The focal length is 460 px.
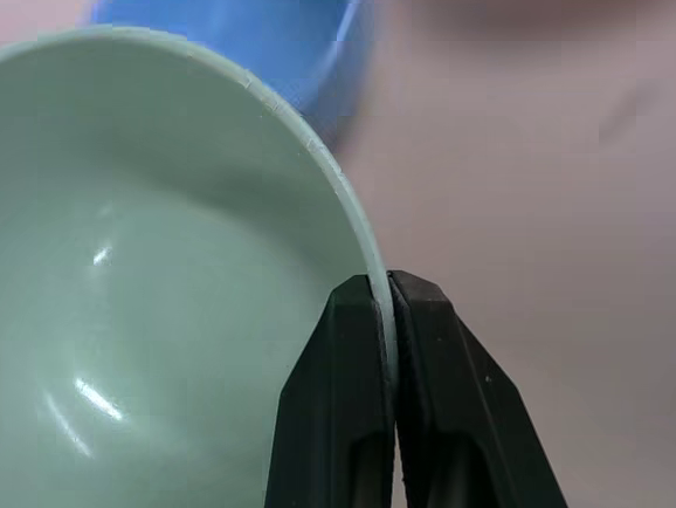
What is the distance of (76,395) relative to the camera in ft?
0.450

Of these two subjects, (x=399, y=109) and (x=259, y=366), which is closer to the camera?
(x=259, y=366)

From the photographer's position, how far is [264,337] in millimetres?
121

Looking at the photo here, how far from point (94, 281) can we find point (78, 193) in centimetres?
2.6

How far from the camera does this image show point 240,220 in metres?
0.120

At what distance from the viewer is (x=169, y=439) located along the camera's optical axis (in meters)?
0.132

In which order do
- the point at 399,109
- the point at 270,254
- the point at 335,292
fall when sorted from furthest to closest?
the point at 399,109 > the point at 270,254 > the point at 335,292

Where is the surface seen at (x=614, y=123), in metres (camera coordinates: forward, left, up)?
(0.157, -0.096, 0.045)

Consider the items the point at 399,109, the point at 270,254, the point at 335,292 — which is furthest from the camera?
the point at 399,109

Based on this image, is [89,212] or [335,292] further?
[89,212]

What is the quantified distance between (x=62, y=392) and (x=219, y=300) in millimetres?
59

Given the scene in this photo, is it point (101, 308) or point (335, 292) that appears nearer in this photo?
point (335, 292)

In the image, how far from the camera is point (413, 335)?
0.071 meters

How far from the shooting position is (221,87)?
0.085 m

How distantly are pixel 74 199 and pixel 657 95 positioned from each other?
18.8cm

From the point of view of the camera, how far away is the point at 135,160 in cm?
12.1

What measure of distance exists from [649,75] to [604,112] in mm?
19

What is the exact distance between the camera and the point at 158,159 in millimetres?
119

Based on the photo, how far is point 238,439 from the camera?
125 millimetres

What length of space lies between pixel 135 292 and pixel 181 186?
3.6cm

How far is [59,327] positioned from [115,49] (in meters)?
0.090

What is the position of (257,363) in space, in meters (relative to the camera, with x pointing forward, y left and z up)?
(0.122, 0.021, -0.029)

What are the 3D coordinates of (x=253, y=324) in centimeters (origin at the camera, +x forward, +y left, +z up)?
(12.2, 2.2, -1.9)
